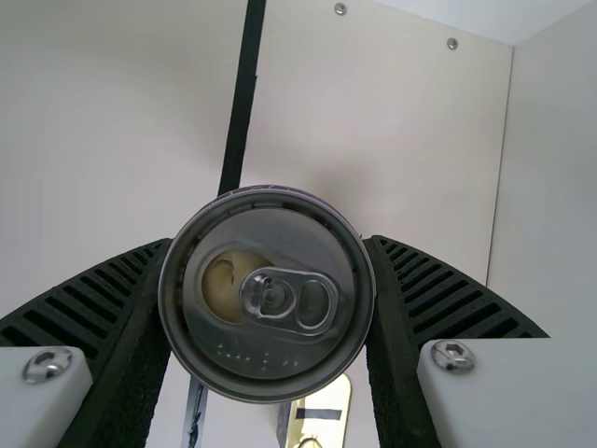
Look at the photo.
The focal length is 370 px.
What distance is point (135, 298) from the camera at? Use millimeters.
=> 89 millimeters
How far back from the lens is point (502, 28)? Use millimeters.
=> 418 millimeters
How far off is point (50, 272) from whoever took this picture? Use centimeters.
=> 32.0 centimeters
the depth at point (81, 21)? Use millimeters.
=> 330 millimeters
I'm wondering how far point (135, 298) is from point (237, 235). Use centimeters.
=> 2.9 centimeters
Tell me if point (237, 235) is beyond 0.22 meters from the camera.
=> no
